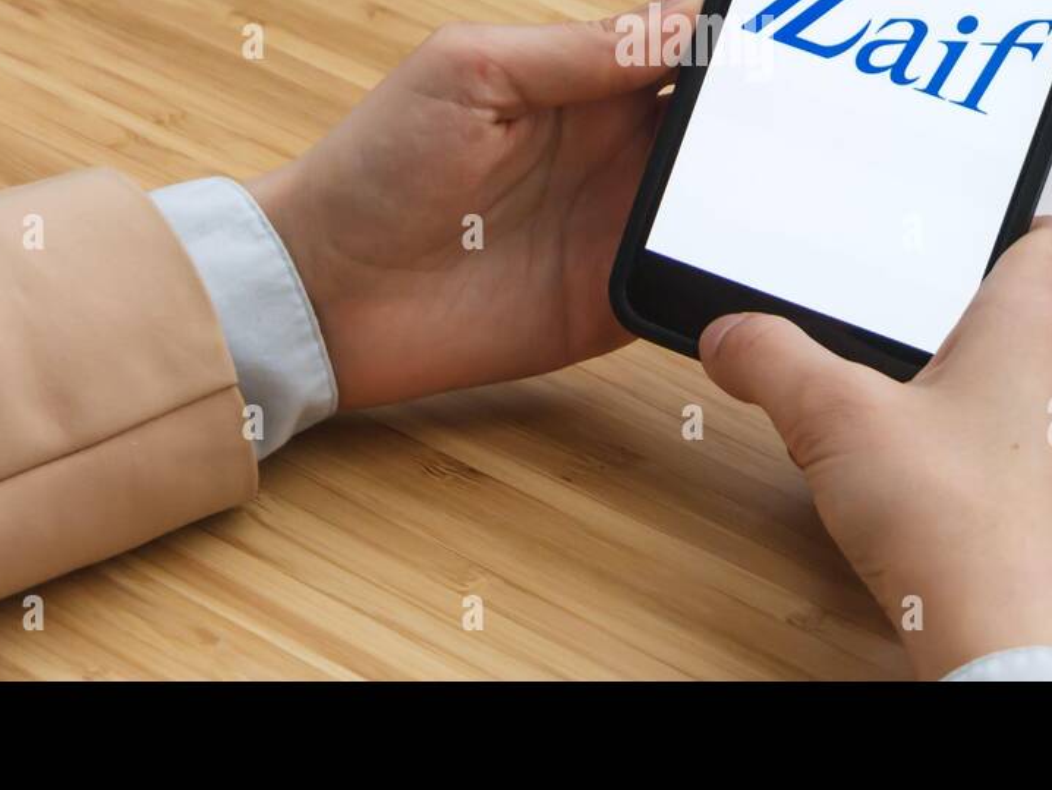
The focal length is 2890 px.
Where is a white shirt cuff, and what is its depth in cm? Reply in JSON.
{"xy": [255, 305], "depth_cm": 57.4}
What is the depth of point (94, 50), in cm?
65.9
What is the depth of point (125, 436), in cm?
54.6
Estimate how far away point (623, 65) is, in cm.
57.7
